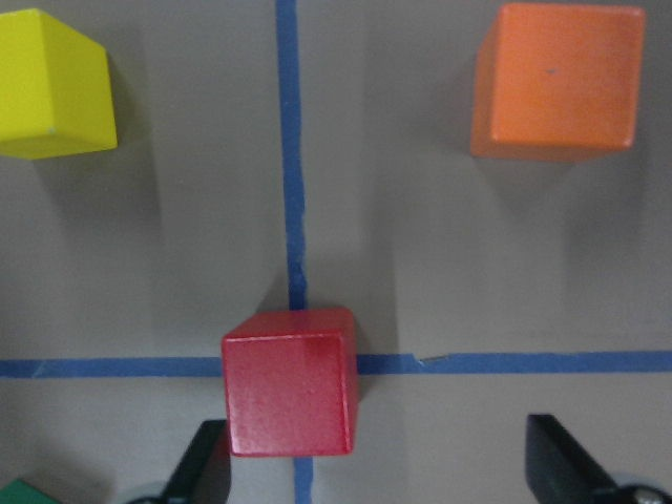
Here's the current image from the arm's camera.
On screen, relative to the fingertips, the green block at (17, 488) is lower.
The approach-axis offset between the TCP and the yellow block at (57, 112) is 4.6cm.
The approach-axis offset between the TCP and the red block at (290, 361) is 3.0cm.
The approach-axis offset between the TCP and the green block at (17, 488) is 8.3cm.
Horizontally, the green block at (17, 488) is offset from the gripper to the left.
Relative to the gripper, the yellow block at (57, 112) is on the left.
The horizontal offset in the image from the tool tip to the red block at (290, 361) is 3.0cm to the left.
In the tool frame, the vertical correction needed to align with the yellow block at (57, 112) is 10.9cm up.
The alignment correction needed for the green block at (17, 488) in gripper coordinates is 17.9cm to the left and 7.5cm down.
